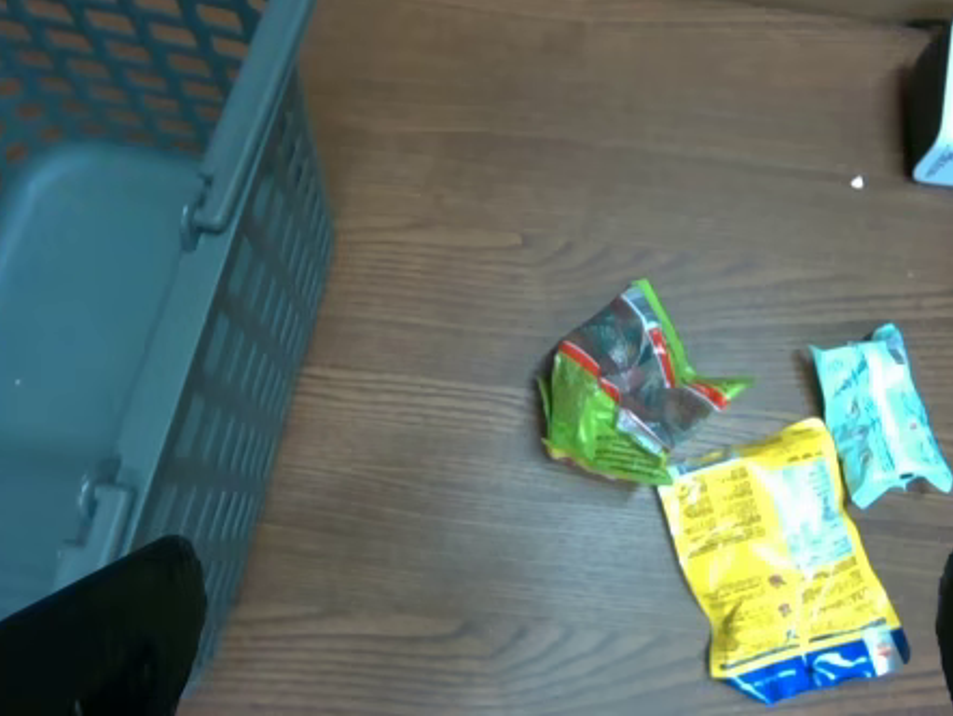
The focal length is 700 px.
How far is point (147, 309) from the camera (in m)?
0.488
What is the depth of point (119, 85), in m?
0.440
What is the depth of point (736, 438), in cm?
52.2
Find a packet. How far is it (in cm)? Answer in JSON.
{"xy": [790, 596], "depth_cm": 47.6}
